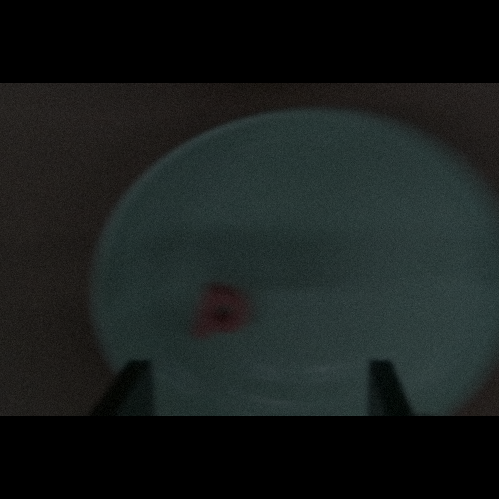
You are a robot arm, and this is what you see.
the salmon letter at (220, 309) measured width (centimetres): 2.5
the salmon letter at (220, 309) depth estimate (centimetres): 25.9
